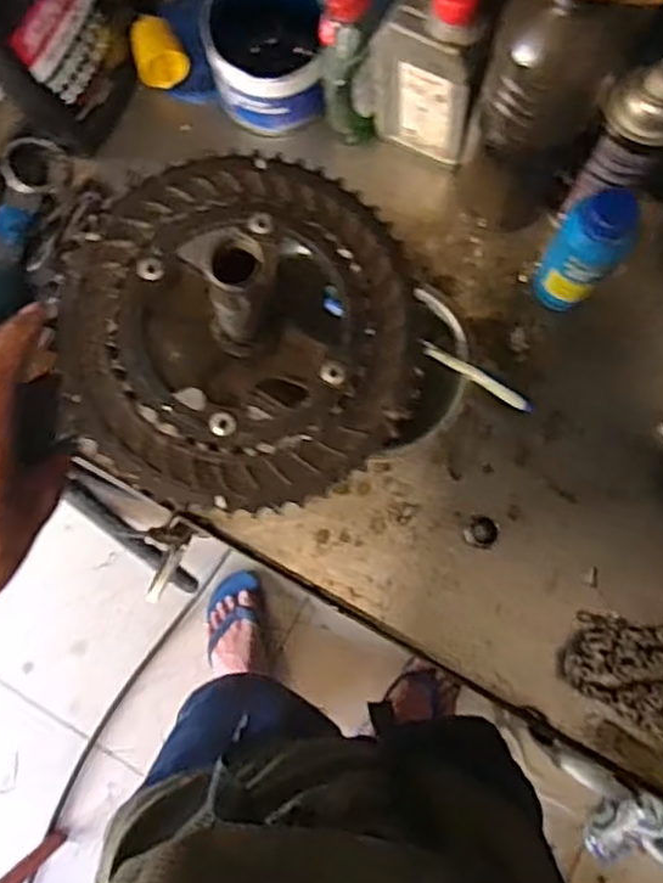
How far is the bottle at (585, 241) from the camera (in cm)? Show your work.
Edges: (534, 296), (637, 193)
True size: about 10.7 cm
Apparent size = sqrt((637 - 534)^2 + (296 - 193)^2) = 146 px
Focal length: about 750 px
Depth = focal length * true size / apparent size = 750 * 10.7 / 146 = 55.0 cm
